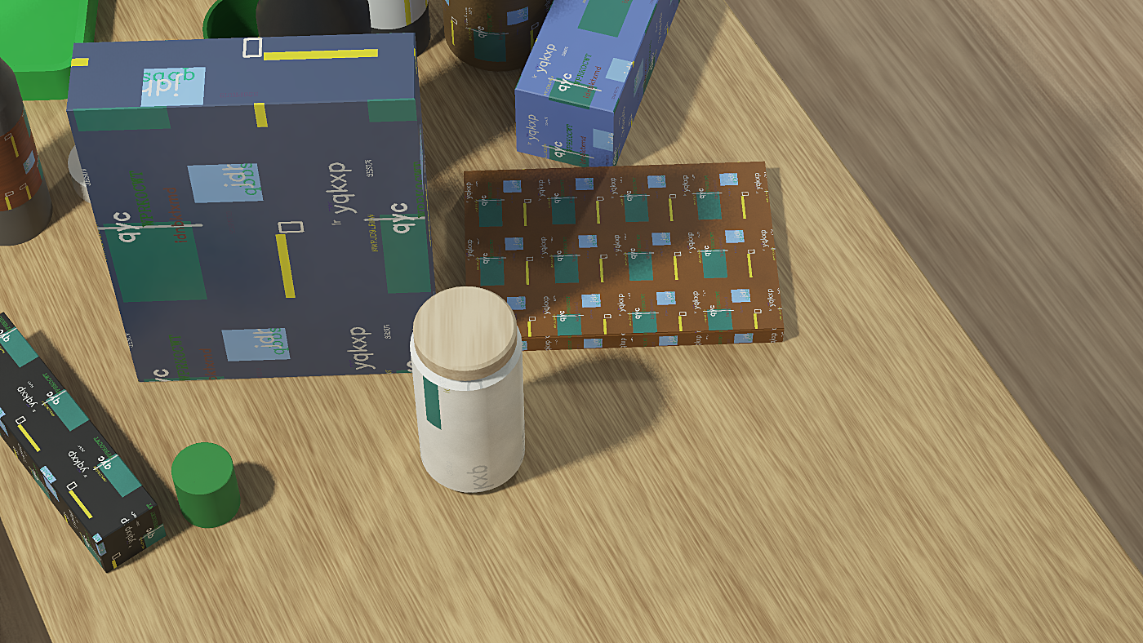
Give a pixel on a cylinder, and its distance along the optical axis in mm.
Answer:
[206, 485], 1537 mm

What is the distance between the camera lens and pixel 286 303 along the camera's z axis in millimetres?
1568

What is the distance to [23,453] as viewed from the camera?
156.9cm

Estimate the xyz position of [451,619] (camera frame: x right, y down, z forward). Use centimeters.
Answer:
(-7.8, 19.3, 152.9)

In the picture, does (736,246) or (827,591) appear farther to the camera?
(736,246)

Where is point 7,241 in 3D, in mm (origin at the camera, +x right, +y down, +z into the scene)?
(-405, -58, 1701)

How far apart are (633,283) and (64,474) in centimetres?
41.4

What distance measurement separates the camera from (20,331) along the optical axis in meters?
1.662

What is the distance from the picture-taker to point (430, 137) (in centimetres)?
176.5

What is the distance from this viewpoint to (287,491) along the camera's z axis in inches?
62.40

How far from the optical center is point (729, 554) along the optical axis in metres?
1.557

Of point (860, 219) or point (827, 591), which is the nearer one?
point (827, 591)

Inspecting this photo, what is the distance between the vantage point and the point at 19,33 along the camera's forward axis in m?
1.822

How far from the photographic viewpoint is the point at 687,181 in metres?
1.720

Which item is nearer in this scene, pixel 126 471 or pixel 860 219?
pixel 126 471

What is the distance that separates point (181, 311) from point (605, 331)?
29.2 centimetres

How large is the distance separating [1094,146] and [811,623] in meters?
1.205

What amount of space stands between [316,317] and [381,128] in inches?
7.90
